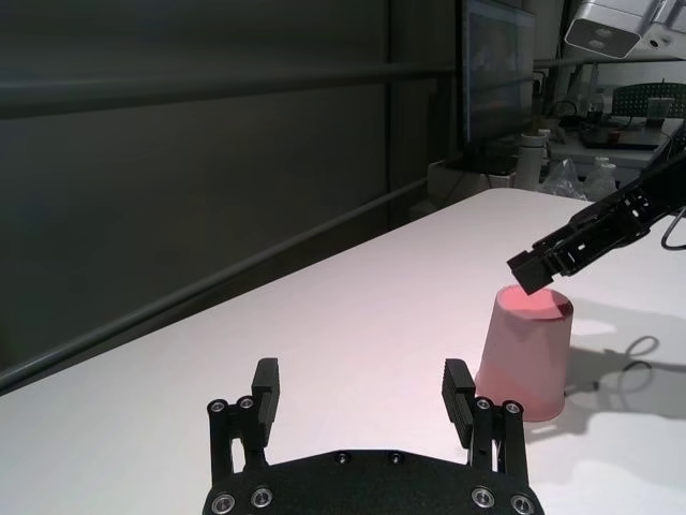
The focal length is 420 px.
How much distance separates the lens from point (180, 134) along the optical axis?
2.843 ft

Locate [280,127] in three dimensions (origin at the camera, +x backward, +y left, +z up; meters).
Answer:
(-1.078, 0.152, 0.333)

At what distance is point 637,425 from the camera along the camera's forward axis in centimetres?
29.9

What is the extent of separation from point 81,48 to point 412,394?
2.511ft

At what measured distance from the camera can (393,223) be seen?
1559mm

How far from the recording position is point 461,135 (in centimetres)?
104.7

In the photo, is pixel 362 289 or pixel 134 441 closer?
pixel 134 441

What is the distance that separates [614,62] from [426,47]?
2.070 meters

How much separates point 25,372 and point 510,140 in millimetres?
1435

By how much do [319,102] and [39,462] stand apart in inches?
41.91

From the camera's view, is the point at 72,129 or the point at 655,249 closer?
the point at 655,249

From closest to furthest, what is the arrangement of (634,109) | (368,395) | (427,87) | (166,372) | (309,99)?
1. (368,395)
2. (166,372)
3. (309,99)
4. (427,87)
5. (634,109)

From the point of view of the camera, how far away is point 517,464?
12.1 cm

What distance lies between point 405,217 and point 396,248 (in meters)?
0.930

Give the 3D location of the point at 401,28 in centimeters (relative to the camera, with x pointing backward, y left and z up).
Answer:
(-137.8, -20.4, 75.3)

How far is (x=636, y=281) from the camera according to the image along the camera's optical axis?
1.609ft

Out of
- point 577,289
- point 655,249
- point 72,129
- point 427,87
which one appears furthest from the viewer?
point 427,87

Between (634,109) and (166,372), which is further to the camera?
(634,109)

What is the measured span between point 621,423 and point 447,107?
1276 millimetres

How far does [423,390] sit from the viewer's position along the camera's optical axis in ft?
1.120

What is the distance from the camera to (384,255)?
1.924 ft

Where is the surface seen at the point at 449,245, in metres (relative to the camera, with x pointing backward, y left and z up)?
(-0.615, -0.161, 0.017)

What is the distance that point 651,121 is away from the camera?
1.939 metres
